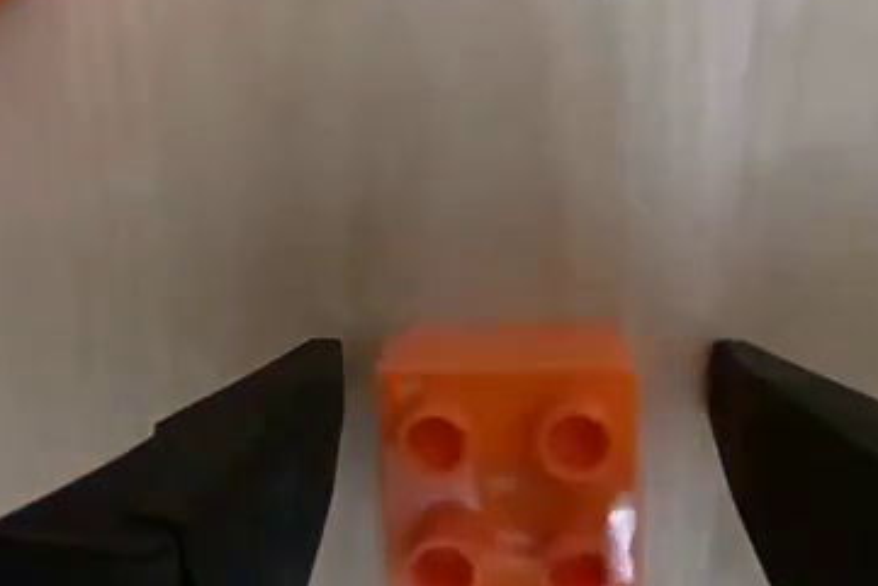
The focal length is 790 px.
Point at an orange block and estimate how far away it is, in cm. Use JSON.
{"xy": [504, 399], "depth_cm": 8.7}
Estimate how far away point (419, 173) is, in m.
0.10
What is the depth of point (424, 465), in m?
0.09
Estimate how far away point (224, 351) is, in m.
0.11
